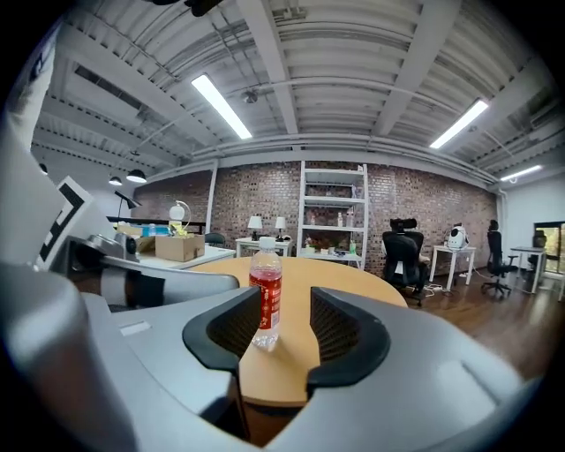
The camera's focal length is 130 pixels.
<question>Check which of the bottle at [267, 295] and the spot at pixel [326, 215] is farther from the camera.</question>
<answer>spot at pixel [326, 215]</answer>
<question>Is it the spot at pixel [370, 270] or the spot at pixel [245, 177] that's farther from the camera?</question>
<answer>spot at pixel [245, 177]</answer>
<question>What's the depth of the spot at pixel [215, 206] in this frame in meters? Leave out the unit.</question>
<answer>3.04</answer>
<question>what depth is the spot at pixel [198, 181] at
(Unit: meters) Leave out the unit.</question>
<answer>3.23</answer>
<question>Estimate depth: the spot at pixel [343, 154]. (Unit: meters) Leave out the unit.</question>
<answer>2.41</answer>
